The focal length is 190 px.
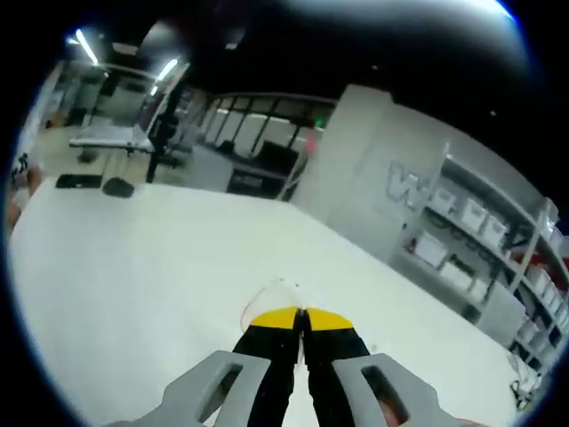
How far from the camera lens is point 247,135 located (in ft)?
12.778

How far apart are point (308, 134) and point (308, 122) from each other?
0.272 m

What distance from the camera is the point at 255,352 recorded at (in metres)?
0.061

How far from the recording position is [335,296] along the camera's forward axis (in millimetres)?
392

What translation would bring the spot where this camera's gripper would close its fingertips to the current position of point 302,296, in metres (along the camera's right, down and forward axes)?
(0.003, 0.093, 0.218)

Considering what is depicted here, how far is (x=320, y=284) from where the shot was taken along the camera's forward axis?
1.376ft

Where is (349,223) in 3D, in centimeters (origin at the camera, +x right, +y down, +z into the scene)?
(71.6, 4.1, 240.9)

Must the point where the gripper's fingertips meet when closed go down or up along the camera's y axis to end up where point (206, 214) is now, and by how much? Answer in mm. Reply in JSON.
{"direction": "up", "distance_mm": 71}

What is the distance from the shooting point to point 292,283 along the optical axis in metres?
0.375

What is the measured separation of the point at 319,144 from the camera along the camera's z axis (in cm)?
268.5

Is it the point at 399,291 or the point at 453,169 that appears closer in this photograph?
the point at 399,291

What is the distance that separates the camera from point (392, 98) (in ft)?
6.676

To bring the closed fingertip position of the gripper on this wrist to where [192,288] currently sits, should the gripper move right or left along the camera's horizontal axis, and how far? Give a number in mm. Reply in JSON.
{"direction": "left", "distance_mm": 164}

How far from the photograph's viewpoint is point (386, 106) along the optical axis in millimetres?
2102

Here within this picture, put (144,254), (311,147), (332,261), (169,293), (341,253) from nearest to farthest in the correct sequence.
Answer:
(169,293) < (144,254) < (332,261) < (341,253) < (311,147)

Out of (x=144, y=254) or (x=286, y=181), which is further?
(x=286, y=181)

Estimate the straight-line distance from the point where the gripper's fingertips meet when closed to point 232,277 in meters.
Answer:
0.223

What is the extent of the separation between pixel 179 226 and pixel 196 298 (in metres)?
0.205

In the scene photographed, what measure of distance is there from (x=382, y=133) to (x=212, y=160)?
2.225 metres

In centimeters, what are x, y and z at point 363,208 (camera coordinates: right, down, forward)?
(87.0, -15.4, 231.0)

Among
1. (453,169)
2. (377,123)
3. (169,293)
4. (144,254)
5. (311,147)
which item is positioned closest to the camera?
(169,293)

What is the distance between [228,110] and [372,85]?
355.6 centimetres

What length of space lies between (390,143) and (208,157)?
7.696 feet

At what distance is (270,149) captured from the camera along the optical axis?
302.9cm

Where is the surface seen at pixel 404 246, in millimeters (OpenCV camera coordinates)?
(1277, 309, 1941)

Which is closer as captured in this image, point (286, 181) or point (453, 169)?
point (453, 169)

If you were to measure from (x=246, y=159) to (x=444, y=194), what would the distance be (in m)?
2.477
